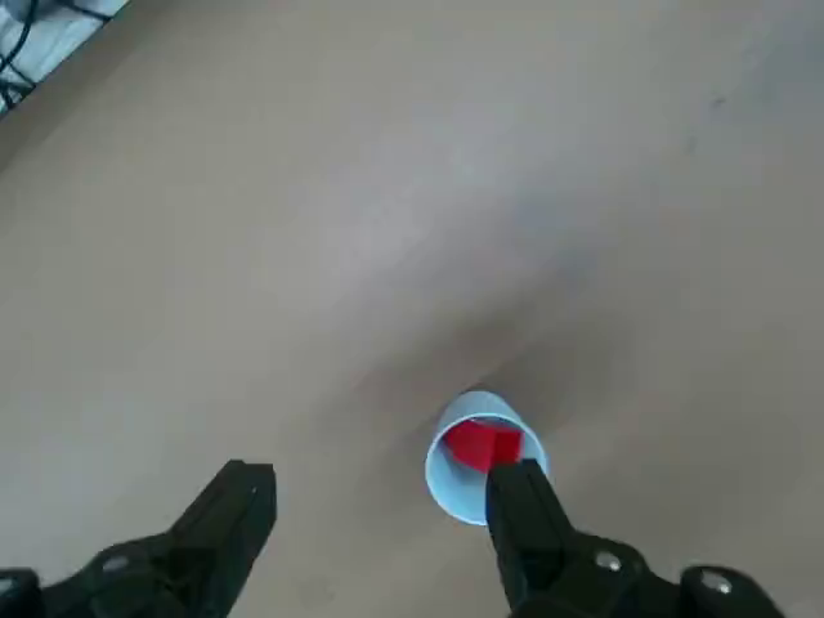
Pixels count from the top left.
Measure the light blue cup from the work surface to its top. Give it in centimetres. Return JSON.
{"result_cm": 7.5}
